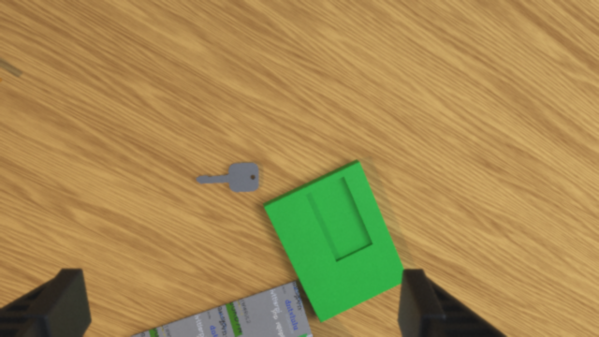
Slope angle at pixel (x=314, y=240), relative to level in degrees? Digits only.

0

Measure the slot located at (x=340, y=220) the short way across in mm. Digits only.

35

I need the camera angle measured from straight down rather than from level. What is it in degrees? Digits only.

16

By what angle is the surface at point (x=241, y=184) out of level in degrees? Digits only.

0

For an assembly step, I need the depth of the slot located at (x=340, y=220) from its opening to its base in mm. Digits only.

4

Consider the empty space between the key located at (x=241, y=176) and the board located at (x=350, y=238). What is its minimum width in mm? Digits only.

14

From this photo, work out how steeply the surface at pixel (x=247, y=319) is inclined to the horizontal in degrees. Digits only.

21

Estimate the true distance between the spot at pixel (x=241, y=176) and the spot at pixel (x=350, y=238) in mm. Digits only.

108

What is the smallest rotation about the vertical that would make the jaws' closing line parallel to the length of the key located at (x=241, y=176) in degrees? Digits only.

1

